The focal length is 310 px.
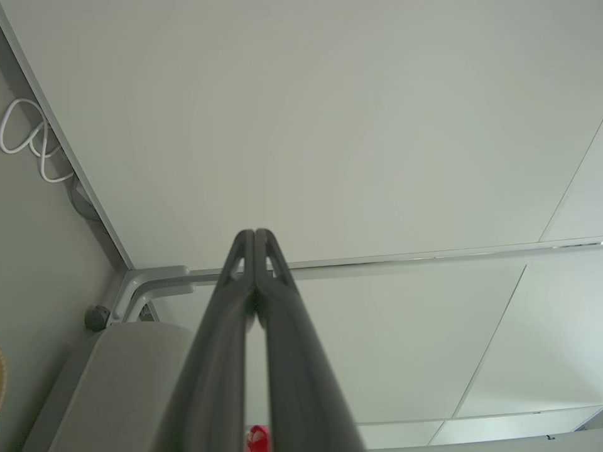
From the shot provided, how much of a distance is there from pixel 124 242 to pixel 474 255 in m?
0.993

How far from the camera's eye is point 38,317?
0.589 meters

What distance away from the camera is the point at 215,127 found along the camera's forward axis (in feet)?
2.103

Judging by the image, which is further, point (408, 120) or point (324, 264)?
point (324, 264)

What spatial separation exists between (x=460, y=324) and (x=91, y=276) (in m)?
1.195

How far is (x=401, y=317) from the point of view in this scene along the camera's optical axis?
3.591 feet

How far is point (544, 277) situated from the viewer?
3.245 ft

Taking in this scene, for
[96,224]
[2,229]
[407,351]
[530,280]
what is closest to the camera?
[2,229]

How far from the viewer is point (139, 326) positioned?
26.08 inches

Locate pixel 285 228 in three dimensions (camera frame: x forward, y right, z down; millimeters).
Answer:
(827, -41, 6)

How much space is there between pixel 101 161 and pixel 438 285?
1009 mm

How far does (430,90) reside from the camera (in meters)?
0.643

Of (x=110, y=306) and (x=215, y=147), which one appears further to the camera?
(x=110, y=306)

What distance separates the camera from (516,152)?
0.747m

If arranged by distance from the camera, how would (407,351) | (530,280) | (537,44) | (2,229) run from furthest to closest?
(407,351) → (530,280) → (537,44) → (2,229)

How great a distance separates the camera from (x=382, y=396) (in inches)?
56.96

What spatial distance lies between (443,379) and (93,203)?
1.477 m

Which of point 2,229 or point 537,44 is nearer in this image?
point 2,229

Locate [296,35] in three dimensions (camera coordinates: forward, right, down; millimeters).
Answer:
(555, -8, -352)

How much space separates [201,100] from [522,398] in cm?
183.7

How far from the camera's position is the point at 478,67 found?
2.047 ft

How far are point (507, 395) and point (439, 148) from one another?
4.425 feet

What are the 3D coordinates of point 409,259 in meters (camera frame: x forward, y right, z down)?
(0.928, 0.308, 0.096)
